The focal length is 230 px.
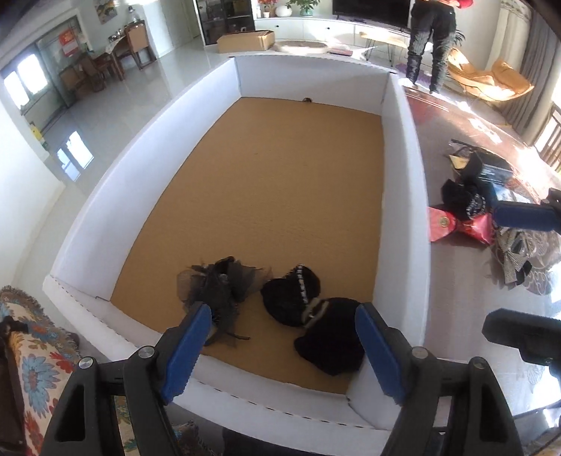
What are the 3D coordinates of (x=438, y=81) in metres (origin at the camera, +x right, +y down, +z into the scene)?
(1.245, -1.201, 1.240)

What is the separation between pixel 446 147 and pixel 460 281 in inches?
10.12

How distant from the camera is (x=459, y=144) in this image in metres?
0.325

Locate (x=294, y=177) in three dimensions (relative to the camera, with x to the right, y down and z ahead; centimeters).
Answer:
(1.8, -6.4, 28.4)

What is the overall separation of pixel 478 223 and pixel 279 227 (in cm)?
26.7

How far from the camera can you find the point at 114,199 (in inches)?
7.86

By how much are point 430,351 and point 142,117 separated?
2223 mm

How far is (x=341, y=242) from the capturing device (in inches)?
9.21

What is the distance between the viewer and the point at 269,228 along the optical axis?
24.7cm

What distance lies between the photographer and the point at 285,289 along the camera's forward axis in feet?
0.646

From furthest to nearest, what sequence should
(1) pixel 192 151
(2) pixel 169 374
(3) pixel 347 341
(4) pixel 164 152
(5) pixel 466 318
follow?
(1) pixel 192 151
(4) pixel 164 152
(5) pixel 466 318
(3) pixel 347 341
(2) pixel 169 374

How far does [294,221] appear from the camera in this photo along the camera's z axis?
0.251 m

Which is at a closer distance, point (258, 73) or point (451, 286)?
point (451, 286)

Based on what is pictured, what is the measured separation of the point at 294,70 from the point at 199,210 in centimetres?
28.7

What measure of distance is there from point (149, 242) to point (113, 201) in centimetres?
7.0

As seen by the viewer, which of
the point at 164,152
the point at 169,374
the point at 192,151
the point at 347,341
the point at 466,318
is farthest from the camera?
the point at 192,151

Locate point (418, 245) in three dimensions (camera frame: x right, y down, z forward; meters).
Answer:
(0.088, 0.010, 0.128)

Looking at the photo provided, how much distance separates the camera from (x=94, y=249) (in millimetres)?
180

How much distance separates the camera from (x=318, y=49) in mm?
1908

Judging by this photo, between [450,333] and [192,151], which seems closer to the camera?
[450,333]

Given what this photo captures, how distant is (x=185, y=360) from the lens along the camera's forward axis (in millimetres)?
71

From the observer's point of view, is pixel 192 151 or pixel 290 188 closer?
pixel 290 188

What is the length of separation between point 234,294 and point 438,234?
0.791 feet
